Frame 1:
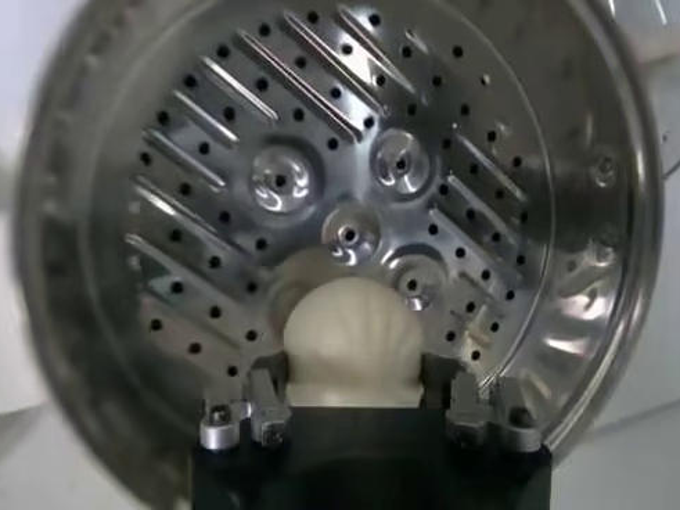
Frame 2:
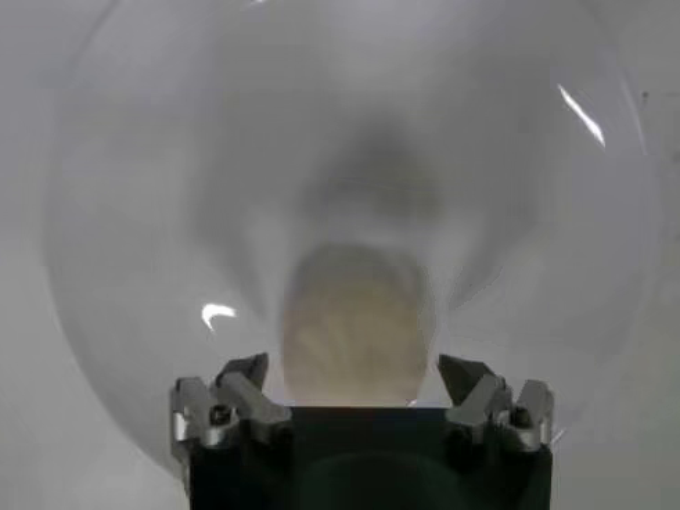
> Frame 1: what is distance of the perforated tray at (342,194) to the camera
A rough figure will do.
259 mm
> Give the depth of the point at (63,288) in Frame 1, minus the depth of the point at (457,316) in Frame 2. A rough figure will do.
-85 mm
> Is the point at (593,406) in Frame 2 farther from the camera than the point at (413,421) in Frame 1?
Yes
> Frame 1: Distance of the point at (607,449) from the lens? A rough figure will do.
510 mm
